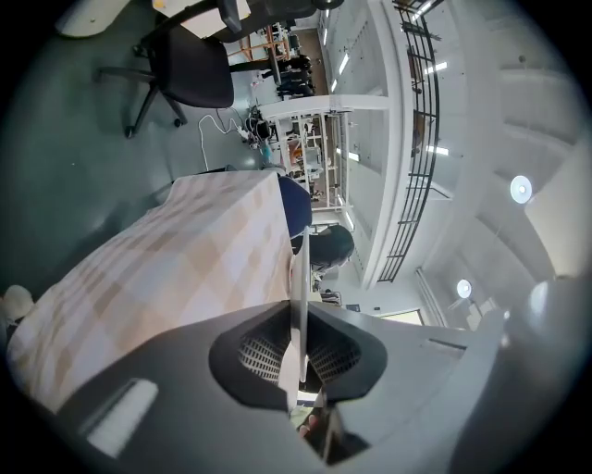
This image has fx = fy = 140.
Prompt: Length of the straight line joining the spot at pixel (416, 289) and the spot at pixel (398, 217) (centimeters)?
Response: 319.4 cm.

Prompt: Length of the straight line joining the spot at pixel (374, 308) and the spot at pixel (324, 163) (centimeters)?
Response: 446.8 cm.

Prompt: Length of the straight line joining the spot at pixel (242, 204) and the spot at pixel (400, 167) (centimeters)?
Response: 313.1 cm.

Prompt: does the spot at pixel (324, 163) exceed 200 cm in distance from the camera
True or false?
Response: True.

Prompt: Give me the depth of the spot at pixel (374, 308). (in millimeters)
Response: 3871 mm.

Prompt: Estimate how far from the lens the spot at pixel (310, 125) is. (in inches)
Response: 93.8 in.

